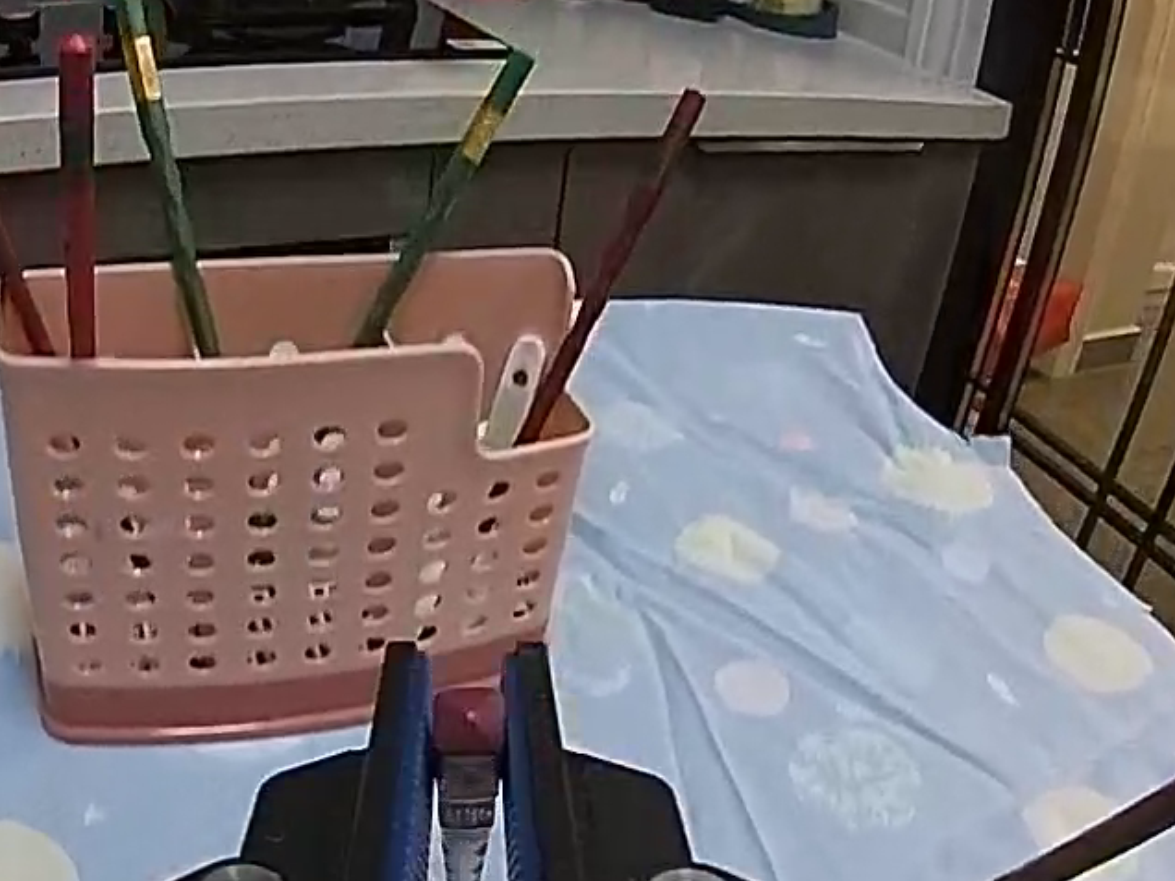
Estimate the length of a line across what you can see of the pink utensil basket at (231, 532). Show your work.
Real size: about 17.6 cm
Edge pixels: (17, 513), (581, 470)
Size in the image = sqrt((581 - 17)^2 + (513 - 470)^2) = 566 px
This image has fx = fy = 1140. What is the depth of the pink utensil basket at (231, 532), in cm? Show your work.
Distance = focal length * real size / size in the image = 1140 * 17.6 / 566 = 35.4 cm
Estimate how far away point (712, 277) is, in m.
1.064
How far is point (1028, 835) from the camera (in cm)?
34.8
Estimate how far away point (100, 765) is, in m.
0.346
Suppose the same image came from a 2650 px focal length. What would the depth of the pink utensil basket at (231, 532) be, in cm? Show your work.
Distance = focal length * real size / size in the image = 2650 * 17.6 / 566 = 82.4 cm
